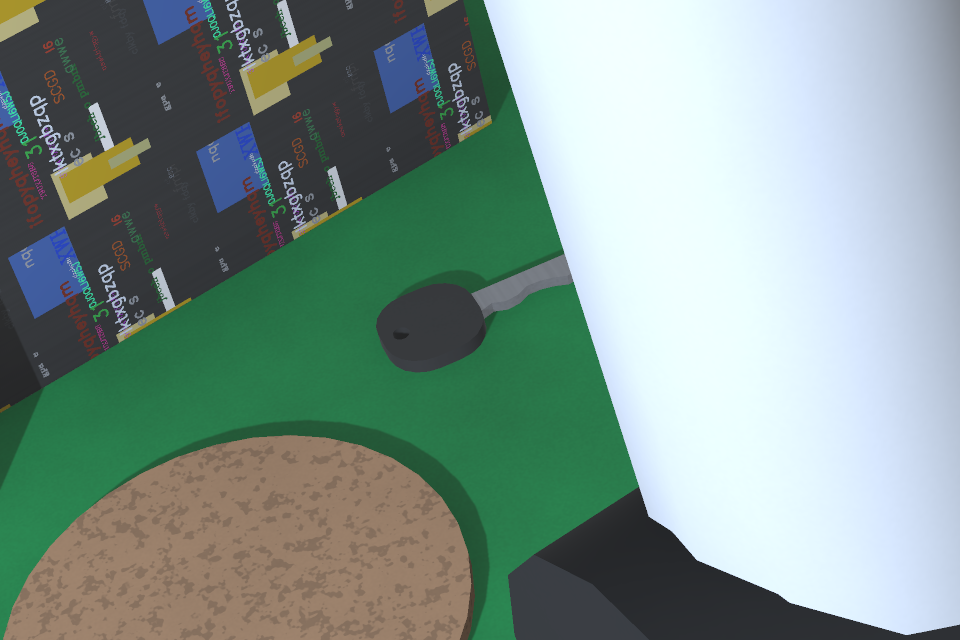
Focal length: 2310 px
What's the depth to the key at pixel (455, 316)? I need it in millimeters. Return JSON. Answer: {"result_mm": 534}
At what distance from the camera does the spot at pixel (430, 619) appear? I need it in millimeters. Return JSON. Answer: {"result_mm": 469}
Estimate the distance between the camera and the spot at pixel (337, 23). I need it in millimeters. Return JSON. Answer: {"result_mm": 544}
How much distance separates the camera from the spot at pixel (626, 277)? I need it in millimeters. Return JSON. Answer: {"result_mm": 250}
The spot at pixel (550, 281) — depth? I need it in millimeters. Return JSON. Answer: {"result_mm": 539}
